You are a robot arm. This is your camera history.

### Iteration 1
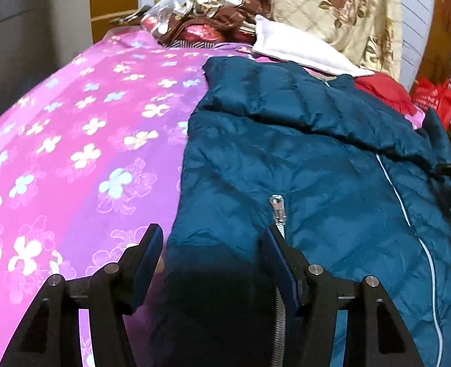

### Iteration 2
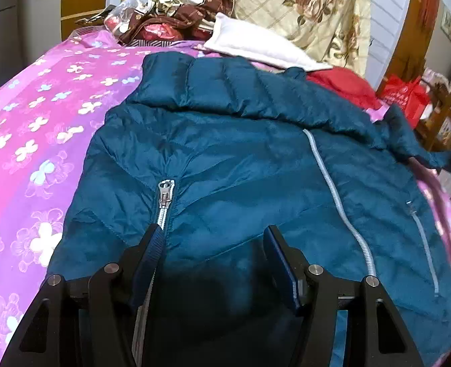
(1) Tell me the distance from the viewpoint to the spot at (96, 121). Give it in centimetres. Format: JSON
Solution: {"result_cm": 23.3}
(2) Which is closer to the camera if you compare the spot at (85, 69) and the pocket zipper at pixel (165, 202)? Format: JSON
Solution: {"result": "pocket zipper at pixel (165, 202)"}
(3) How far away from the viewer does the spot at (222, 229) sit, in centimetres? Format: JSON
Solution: {"result_cm": 14.2}
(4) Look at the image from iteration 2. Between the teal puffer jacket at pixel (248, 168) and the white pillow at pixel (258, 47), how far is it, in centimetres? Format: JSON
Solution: {"result_cm": 55.4}
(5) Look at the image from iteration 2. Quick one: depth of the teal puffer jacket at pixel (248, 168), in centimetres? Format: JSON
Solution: {"result_cm": 18.9}
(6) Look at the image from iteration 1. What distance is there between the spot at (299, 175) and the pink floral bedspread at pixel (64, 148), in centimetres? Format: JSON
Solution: {"result_cm": 27.7}
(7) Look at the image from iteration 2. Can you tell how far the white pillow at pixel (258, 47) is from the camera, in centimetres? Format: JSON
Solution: {"result_cm": 54.8}
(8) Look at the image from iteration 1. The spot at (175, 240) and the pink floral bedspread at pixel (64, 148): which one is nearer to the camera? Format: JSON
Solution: {"result": "spot at (175, 240)"}
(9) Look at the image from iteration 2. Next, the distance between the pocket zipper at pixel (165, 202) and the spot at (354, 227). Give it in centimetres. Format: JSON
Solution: {"result_cm": 17.4}
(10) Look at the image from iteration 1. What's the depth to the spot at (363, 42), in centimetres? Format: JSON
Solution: {"result_cm": 66.9}
